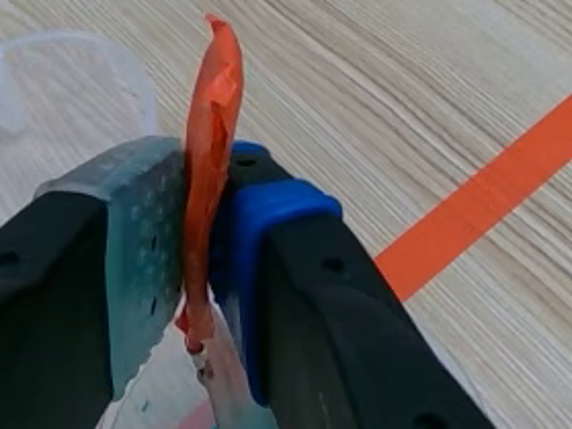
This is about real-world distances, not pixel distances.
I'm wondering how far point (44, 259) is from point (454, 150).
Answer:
Around 24.9 cm
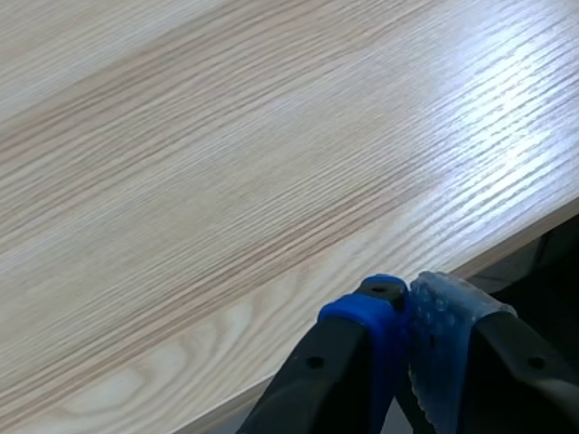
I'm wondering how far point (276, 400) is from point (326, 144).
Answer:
Around 19.7 cm
